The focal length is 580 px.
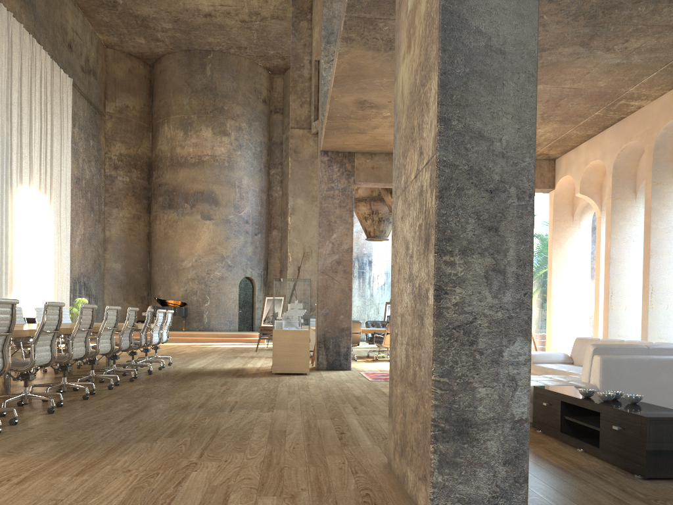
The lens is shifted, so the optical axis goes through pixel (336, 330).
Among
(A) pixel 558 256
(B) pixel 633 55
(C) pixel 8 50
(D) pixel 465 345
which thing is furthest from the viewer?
(C) pixel 8 50

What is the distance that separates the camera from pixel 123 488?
3009mm

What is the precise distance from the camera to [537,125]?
866 centimetres

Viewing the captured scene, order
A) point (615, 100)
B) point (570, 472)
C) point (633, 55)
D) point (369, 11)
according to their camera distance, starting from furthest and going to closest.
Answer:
point (615, 100) > point (633, 55) > point (369, 11) > point (570, 472)

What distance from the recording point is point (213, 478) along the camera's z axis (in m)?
3.23

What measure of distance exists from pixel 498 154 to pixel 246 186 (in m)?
22.4

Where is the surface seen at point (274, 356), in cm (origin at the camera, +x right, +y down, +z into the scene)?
(-99, 42, 922)

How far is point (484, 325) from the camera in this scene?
2541 mm

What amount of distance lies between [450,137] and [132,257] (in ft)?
76.4

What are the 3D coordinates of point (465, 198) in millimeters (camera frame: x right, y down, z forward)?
(564, -575, 2523)

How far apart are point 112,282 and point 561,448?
22112mm

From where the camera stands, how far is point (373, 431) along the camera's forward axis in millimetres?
4662

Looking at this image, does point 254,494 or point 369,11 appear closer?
point 254,494

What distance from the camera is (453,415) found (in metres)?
2.54

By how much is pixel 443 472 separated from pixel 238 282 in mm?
21808

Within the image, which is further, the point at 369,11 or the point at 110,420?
the point at 369,11

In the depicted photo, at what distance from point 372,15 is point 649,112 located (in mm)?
4363

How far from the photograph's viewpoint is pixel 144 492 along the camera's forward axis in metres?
2.96

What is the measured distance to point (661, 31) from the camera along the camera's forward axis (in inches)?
229

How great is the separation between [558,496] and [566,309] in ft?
27.1

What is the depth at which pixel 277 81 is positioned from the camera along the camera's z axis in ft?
82.8

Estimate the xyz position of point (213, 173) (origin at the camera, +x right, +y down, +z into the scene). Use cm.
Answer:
(-495, -629, 2319)

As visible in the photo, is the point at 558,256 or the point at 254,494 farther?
the point at 558,256
